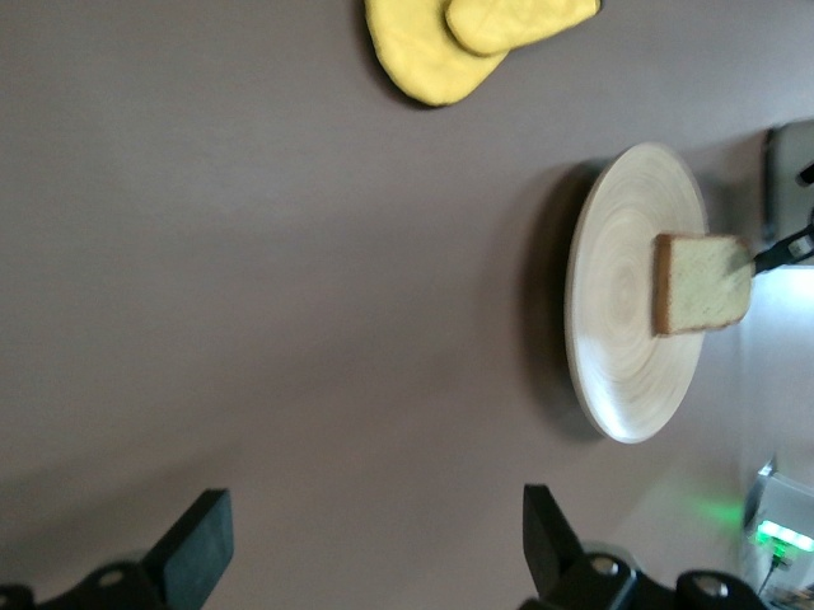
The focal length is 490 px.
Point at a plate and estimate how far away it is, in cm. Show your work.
Position in the image: (631, 374)
Opposite edges: (629, 443), (640, 145)
Apparent size = √((640 − 629)² + (443 − 145)²) = 298 px
True size ≈ 28.8 cm
Distance = focal length × true size ÷ apparent size = 490 × 28.8 ÷ 298 = 47.4 cm
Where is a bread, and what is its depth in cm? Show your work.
Position in the image: (705, 272)
Opposite edges: (702, 329), (705, 235)
Apparent size = √((705 − 702)² + (329 − 235)²) = 94 px
True size ≈ 10.6 cm
Distance = focal length × true size ÷ apparent size = 490 × 10.6 ÷ 94 = 55.3 cm
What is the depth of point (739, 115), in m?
0.746
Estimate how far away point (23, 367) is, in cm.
21.3
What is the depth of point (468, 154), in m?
0.380
